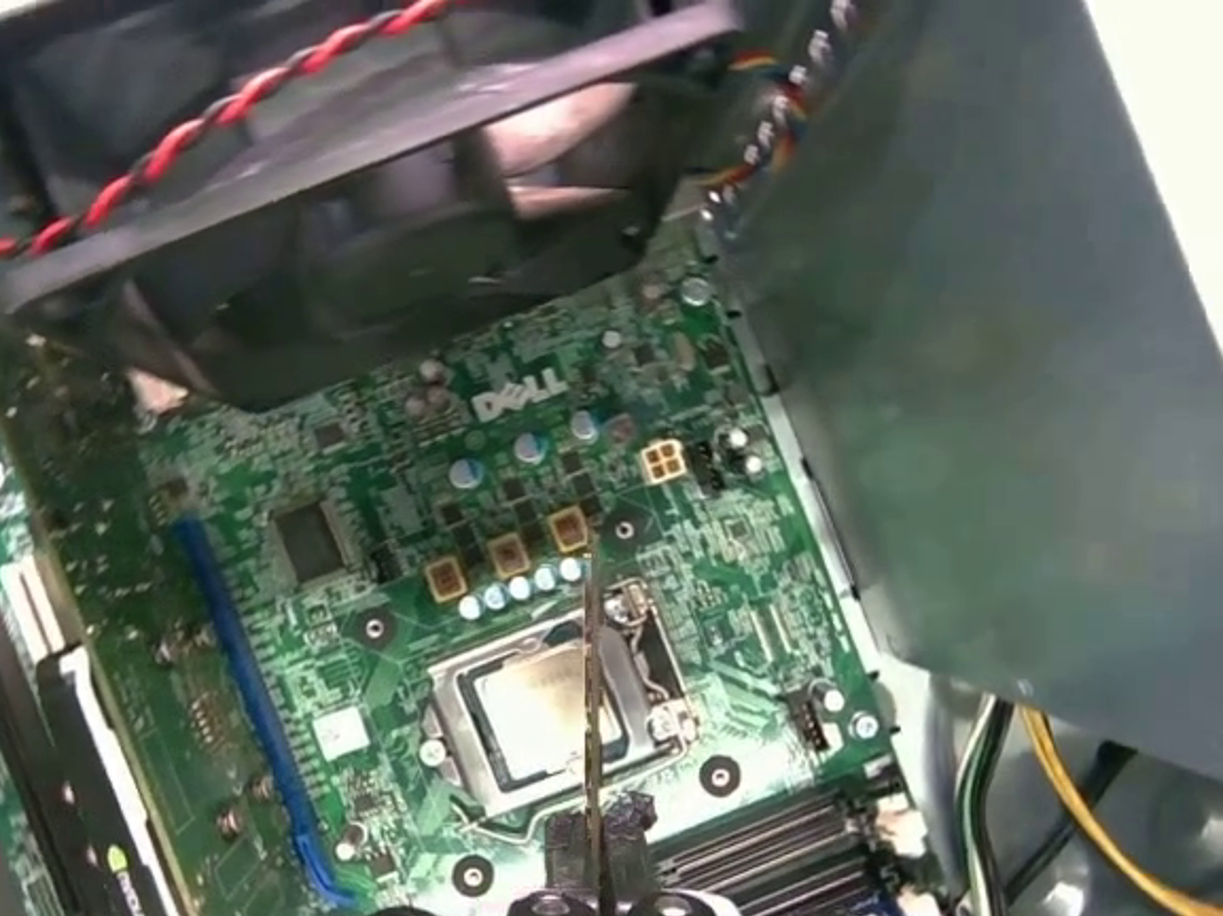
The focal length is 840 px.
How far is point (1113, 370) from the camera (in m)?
0.115
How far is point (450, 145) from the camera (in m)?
0.122
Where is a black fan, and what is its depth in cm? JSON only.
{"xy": [482, 164], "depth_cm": 12.7}
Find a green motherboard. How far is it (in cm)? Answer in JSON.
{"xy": [405, 524], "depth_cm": 23.6}
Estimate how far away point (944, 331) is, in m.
0.153
